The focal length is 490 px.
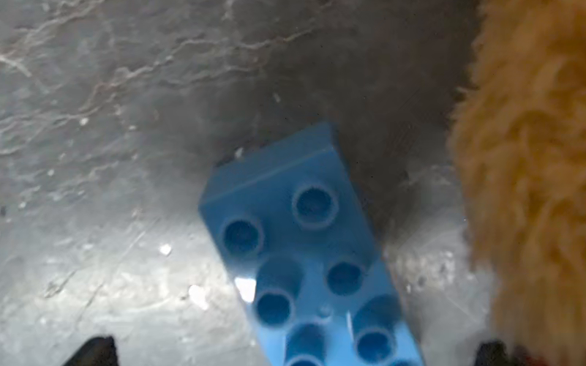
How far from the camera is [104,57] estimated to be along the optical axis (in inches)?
4.46

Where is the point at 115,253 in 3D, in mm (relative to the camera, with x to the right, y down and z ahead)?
(-45, 16, 132)

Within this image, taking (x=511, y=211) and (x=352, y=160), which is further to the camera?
(x=352, y=160)

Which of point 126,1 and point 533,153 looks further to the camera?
point 126,1

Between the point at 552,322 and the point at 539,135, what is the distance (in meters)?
0.022

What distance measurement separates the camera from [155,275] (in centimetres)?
13.4

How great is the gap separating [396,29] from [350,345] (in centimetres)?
6.5

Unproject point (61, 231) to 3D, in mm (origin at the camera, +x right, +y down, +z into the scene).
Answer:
(-58, 10, 130)

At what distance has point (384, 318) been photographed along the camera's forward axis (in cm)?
11.0

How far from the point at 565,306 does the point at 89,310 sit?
11.5cm

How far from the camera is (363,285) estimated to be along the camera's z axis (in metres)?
0.107

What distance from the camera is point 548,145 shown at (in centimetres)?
6.3

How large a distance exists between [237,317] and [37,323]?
53 mm

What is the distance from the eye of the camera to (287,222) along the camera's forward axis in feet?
0.341

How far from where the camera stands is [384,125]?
0.117 metres

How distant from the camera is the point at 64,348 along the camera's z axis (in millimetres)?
143

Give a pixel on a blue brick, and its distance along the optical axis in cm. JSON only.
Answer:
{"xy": [319, 296], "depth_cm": 10.9}
